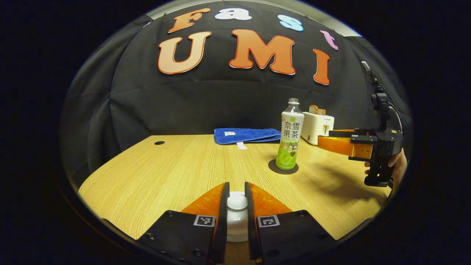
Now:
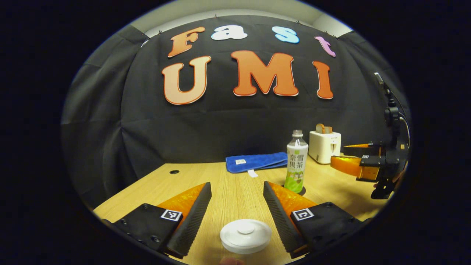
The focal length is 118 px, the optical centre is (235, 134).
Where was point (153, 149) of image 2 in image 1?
[140, 120]
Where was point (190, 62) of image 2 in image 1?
[189, 36]
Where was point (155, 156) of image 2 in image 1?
[141, 128]
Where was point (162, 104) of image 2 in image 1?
[154, 74]
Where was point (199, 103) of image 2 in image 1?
[192, 73]
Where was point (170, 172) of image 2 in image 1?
[155, 143]
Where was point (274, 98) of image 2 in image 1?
[270, 74]
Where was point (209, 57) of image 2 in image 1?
[209, 32]
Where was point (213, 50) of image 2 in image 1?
[214, 27]
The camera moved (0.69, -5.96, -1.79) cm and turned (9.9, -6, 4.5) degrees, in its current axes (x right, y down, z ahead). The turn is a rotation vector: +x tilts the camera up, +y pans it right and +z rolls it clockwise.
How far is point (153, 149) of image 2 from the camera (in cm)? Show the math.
Match in image 1: (140, 120)
Lens distortion: too large to triangulate
Depth ~ 64.2 cm
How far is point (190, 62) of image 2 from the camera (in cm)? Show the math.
Match in image 1: (189, 36)
Lens distortion: too large to triangulate
Depth ~ 54.4 cm
